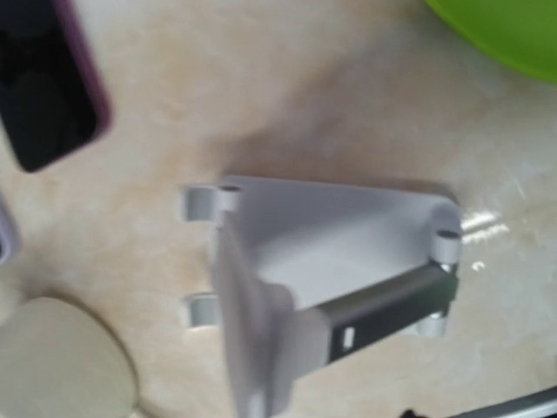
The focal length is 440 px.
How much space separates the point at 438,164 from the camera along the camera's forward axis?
175mm

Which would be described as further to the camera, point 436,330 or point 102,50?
point 102,50

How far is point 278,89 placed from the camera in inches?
7.24

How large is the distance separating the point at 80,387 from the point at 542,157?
248 mm

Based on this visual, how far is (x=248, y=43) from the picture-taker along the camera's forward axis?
18.2cm

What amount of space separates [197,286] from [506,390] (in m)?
0.165

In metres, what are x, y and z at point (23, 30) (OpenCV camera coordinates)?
(-0.131, -0.094, 0.204)

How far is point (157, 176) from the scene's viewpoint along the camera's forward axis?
21.2 centimetres

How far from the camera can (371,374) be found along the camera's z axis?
0.699 ft

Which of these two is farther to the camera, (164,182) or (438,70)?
(164,182)

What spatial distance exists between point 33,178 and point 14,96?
4.8 cm

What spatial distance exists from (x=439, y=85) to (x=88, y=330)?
22.3 centimetres

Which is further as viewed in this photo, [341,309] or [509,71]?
[509,71]

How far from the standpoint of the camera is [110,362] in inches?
9.47

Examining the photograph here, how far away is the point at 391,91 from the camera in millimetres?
172

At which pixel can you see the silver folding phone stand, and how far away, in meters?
[348, 252], 0.196 meters

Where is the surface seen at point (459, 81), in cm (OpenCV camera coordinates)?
(7.3, -5.0, 16.3)

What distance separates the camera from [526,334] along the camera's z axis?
0.607ft
